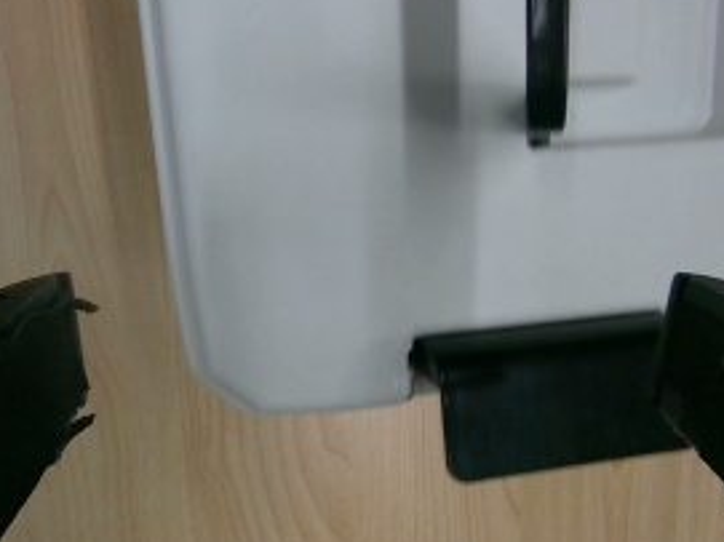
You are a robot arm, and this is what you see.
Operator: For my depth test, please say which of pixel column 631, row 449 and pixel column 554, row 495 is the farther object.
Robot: pixel column 554, row 495
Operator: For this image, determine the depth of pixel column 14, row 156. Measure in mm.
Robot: 243 mm
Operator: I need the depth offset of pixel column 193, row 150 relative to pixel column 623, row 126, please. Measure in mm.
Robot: -22 mm
